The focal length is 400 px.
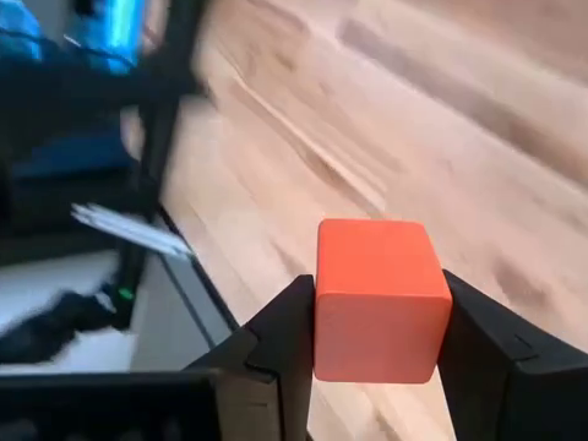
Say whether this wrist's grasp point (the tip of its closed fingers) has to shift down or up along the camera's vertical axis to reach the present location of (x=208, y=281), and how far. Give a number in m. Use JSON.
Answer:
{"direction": "down", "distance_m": 0.057}

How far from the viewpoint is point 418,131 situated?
26.7 centimetres

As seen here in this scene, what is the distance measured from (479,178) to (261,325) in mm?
206

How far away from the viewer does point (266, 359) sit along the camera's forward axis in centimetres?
6.3

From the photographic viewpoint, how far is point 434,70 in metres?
0.255

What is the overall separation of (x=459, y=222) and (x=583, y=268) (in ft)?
0.242

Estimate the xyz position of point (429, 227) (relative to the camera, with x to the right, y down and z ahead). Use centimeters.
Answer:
(9.3, 0.5, 26.5)

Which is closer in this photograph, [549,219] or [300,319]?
[300,319]

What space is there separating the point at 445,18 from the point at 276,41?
179mm

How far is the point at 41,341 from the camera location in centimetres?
64.0

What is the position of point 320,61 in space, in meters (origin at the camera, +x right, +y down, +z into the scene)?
(0.023, -0.135, 0.336)

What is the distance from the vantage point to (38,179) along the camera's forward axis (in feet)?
1.725

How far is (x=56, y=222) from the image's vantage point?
1.763ft

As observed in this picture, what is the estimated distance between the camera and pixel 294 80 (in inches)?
14.27

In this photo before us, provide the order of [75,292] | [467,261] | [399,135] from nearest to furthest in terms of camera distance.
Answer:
1. [467,261]
2. [399,135]
3. [75,292]

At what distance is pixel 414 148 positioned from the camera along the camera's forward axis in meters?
0.270

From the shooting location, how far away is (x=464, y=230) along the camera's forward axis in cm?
24.5

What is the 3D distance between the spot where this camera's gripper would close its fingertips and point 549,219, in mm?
156

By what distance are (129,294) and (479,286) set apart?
619 millimetres

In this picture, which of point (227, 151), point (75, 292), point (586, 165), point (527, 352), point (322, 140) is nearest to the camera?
point (527, 352)

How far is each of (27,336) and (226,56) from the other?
51.3cm

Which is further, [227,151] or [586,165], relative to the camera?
[227,151]

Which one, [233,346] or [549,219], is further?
[549,219]

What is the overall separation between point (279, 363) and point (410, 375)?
45mm

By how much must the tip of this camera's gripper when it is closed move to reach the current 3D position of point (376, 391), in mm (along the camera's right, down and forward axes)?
(44, 117, 201)

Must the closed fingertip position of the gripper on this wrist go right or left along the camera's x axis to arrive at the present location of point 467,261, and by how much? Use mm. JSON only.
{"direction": "right", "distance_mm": 90}

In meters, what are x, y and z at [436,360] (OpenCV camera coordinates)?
(0.034, 0.033, 0.090)
